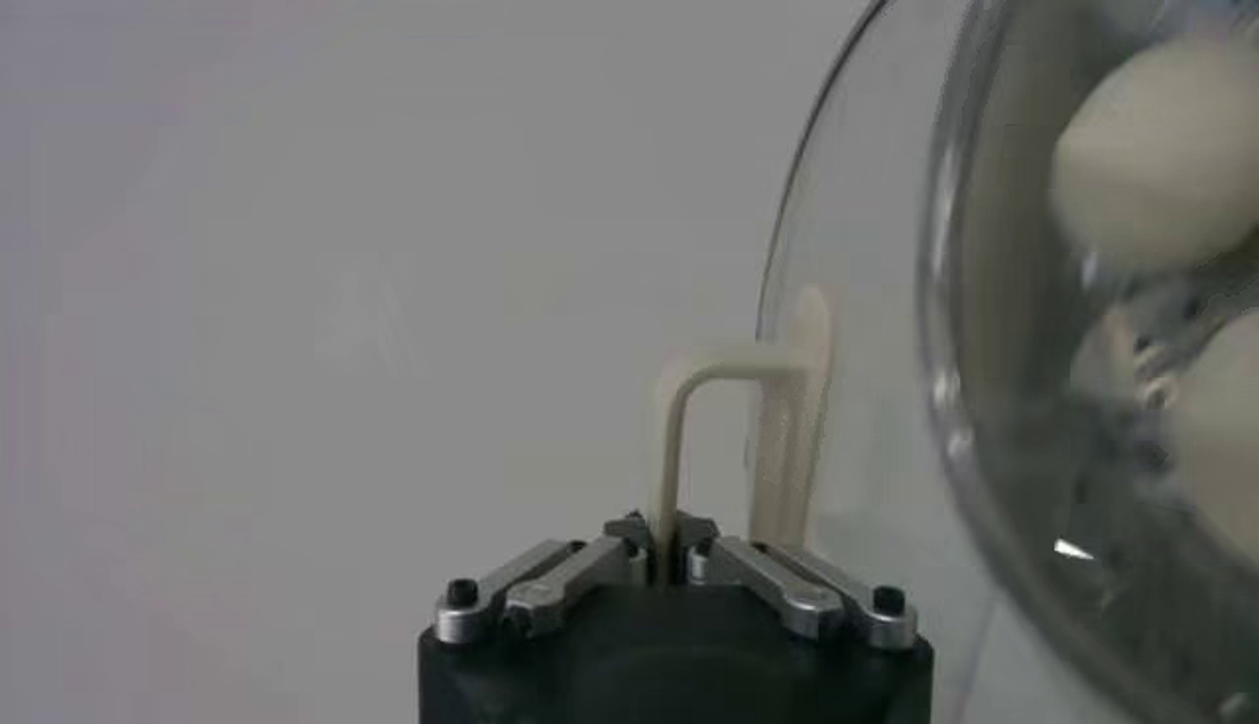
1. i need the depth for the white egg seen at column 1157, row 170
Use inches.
Roughly 7.5 inches.
